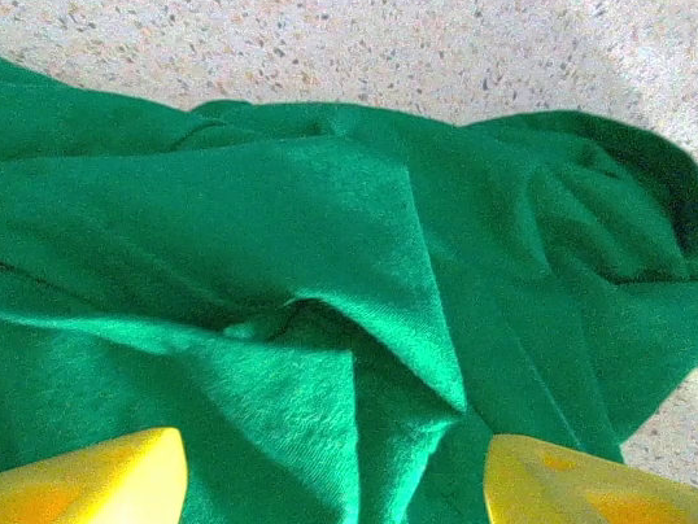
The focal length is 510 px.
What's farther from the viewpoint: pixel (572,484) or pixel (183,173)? pixel (183,173)
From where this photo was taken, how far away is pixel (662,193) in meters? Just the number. 0.229
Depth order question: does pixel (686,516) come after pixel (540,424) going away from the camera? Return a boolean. false
